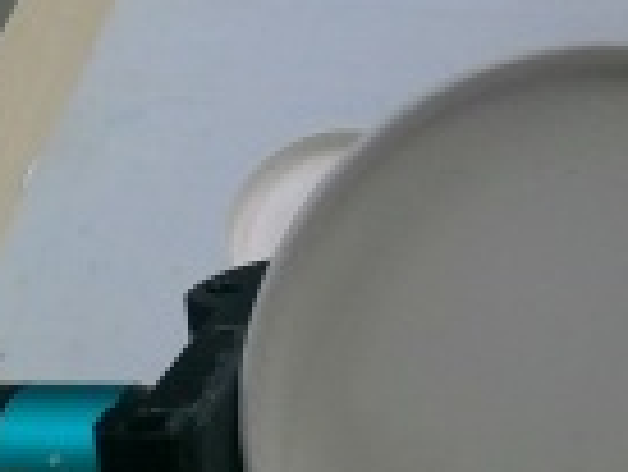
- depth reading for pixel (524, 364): 7.7 cm
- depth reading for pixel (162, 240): 49.8 cm
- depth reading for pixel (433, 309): 7.9 cm
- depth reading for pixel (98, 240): 50.8 cm
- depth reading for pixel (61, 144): 55.0 cm
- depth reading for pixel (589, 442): 7.6 cm
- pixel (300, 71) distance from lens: 54.2 cm
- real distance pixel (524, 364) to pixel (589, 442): 0.8 cm
